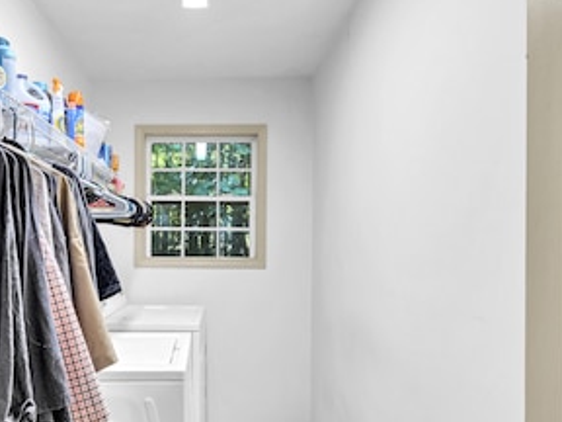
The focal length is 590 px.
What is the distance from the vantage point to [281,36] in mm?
3653

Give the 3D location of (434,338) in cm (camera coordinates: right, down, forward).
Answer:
(50, 43, 207)

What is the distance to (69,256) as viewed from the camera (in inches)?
48.0

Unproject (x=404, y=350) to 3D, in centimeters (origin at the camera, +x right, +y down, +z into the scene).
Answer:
(47, 55, 237)

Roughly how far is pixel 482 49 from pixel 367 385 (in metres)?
1.69

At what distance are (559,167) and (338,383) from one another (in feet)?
9.04

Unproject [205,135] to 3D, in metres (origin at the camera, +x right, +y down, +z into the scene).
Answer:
(-0.59, -0.57, 4.56)

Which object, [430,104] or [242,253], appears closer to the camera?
[430,104]

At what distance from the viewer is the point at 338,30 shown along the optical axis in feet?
11.9

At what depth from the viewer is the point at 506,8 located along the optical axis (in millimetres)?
1661

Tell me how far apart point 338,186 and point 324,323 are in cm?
94

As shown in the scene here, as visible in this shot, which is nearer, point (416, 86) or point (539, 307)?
point (539, 307)

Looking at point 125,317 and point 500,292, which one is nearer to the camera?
point 500,292

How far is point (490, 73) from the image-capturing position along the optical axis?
174 cm

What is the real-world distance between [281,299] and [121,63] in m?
2.06

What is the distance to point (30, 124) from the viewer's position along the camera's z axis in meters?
1.66

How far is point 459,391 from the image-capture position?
1.85 metres

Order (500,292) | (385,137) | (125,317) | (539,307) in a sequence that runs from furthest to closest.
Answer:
(125,317), (385,137), (500,292), (539,307)

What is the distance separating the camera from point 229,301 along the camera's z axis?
14.6 feet

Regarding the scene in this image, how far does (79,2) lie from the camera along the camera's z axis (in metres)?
3.00

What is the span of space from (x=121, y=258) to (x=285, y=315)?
1310 mm

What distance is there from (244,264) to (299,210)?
584mm

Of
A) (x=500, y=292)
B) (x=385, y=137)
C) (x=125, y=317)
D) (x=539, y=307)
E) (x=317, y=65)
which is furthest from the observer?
(x=317, y=65)
